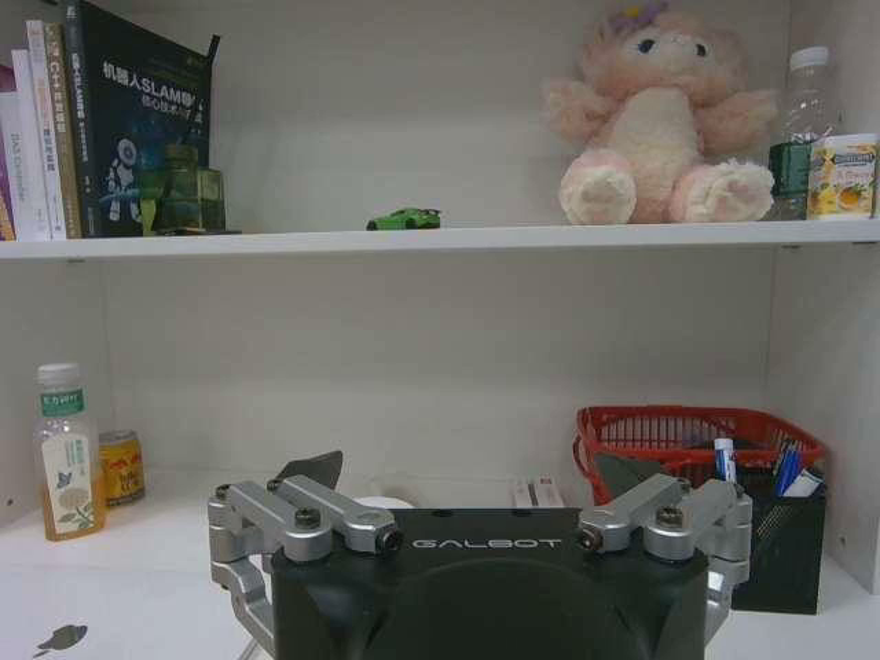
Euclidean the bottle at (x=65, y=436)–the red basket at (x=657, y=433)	73.4 centimeters
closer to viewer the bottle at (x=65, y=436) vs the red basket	the bottle
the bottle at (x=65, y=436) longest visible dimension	20.3 centimeters
